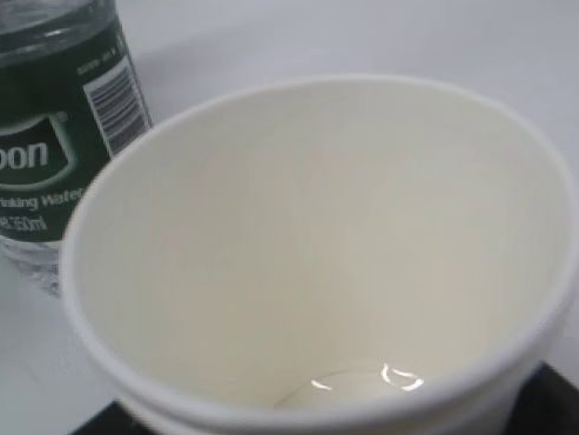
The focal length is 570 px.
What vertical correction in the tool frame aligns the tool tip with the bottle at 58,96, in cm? You'd move 5.0 cm up.
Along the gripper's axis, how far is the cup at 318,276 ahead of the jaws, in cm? Still 1.6 cm.
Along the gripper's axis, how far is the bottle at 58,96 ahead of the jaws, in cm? Still 5.7 cm.
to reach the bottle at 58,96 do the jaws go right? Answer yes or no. no
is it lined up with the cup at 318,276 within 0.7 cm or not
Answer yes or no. no
